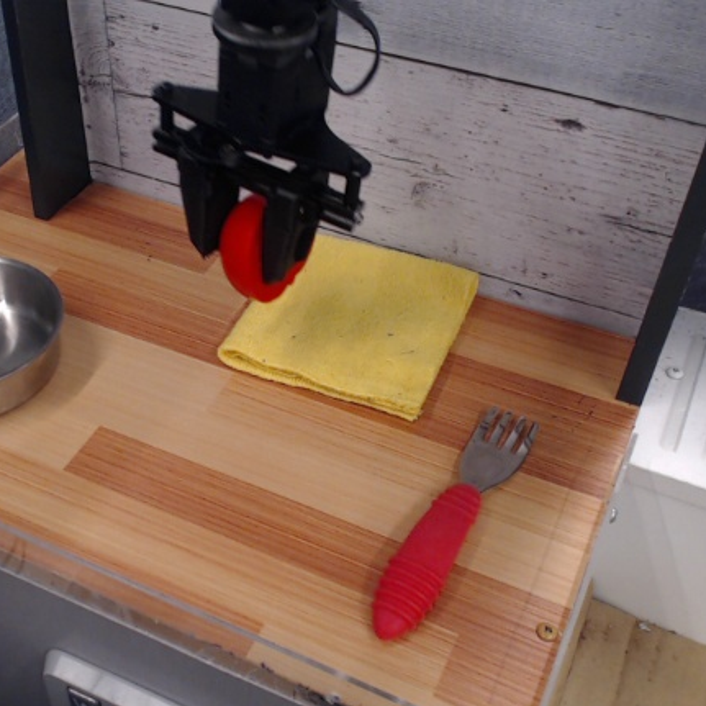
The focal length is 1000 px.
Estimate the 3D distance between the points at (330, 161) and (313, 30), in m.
0.049
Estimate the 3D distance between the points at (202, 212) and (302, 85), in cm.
7.2
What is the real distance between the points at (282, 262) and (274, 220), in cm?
2.1
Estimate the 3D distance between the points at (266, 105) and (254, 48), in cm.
2.7
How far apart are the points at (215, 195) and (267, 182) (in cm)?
3.3
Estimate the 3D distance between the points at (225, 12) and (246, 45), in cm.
1.7
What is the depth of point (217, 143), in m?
0.427
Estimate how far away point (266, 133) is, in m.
0.392
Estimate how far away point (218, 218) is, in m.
0.449
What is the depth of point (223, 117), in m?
0.399
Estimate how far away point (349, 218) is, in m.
0.403
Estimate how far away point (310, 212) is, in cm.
41.2
